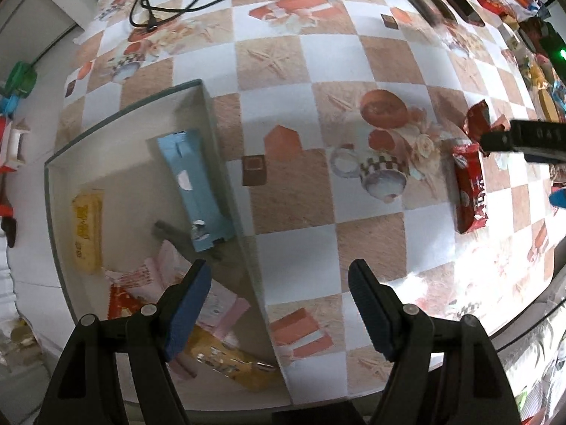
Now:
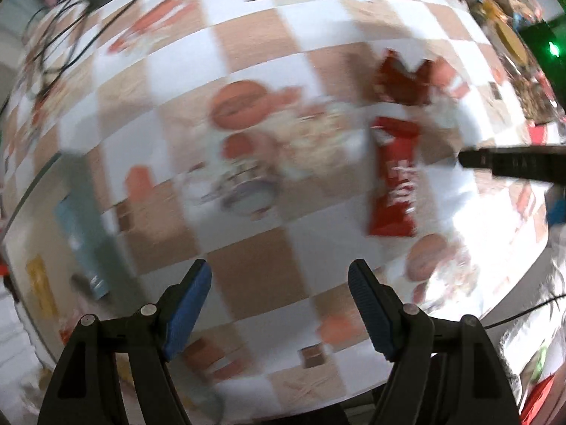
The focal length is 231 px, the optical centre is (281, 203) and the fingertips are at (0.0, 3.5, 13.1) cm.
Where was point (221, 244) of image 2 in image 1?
[353, 217]
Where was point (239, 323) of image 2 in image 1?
[347, 294]
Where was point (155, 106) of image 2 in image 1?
[309, 81]
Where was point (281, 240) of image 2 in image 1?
[400, 223]
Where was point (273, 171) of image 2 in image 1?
[403, 168]
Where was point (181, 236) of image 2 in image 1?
[320, 202]
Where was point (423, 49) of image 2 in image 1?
[494, 106]
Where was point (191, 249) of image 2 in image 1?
[327, 215]
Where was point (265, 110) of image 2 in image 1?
[402, 120]
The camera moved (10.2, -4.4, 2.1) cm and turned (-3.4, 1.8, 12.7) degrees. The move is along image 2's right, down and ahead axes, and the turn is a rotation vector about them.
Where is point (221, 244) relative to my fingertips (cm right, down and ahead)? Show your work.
Same point in image 1: (353, 217)
Lens distortion: small
Without the rotation = (353, 217) rotated by (3.4, -1.8, -12.7) degrees = (345, 188)
Shift in x = 345 - 221 = 124 px
Pixels from centre = 345 - 281 = 64 px
Depth = (focal length * move right - pixels from centre * move ahead) / shift = (231 * 10.2 - 64 * 2.1) / 124 = (2356.2 - 134.4) / 124 = 2221.8 / 124 = 17.9 cm
Right of the camera: about -4.8 cm
Down from the camera: about 3.3 cm
From the fingertips = (right, down, depth) - fingertips = (-4.8, 3.3, 17.9) - (0.0, 3.5, 13.1) = (-4.8, -0.2, 4.8) cm
If I closed now, would that point be between the fingertips? no
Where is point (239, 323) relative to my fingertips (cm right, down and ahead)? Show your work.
Same point in image 1: (347, 294)
Lens distortion: too large to triangulate
Depth by eye: about 17.3 cm
Right of the camera: about -3.5 cm
Down from the camera: about 10.0 cm
From the fingertips = (right, down, depth) - fingertips = (-3.5, 10.0, 17.3) - (0.0, 3.5, 13.1) = (-3.5, 6.5, 4.2) cm
If I closed now, would that point be between the fingertips? no
